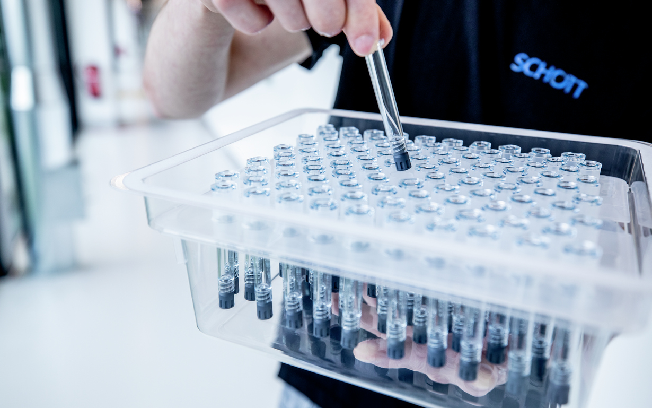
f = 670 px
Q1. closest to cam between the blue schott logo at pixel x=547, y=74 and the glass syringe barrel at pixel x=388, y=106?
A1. The glass syringe barrel.

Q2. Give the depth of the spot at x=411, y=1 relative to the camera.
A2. 45.3cm.

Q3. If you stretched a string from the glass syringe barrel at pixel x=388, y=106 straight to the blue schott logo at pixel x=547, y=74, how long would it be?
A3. 15.3cm.

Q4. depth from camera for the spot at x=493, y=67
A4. 45.3cm.

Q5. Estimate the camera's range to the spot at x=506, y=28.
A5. 44.1cm.

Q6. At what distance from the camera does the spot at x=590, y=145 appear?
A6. 36.7cm.

